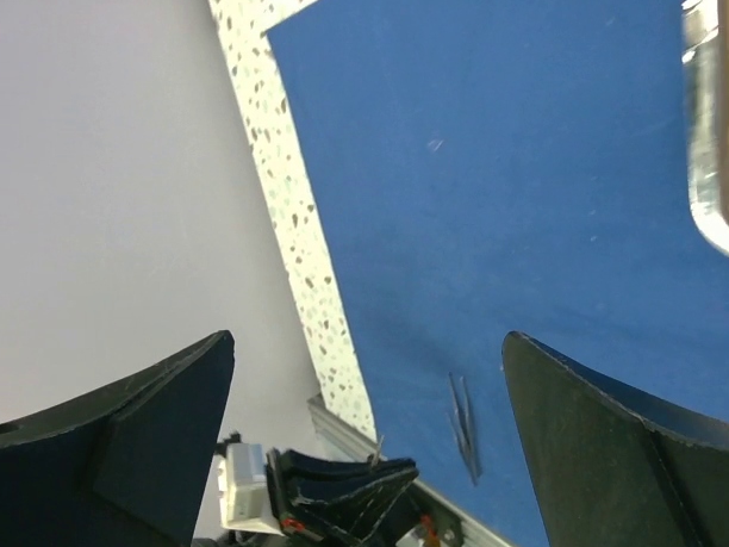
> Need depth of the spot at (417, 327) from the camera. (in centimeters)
Looks like 53.0 centimeters.
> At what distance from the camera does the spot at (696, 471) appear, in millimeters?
It's roughly 60 millimeters from the lens.
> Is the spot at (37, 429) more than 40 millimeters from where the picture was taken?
yes
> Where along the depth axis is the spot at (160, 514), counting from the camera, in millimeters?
About 97 millimeters from the camera.
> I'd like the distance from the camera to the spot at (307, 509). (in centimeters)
Approximately 37.2 centimeters.
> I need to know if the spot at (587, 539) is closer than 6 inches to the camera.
yes
